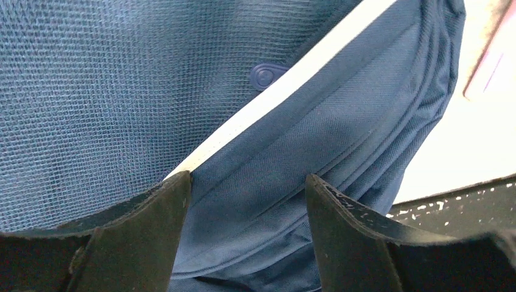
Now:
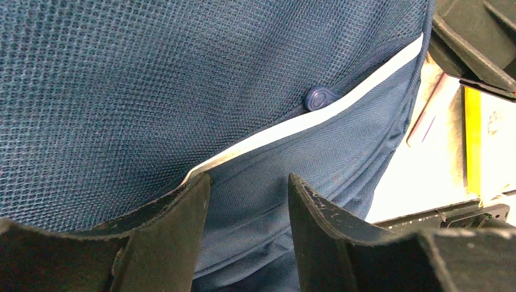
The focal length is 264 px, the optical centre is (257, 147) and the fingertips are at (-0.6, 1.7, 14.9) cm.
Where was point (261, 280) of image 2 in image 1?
[285, 267]
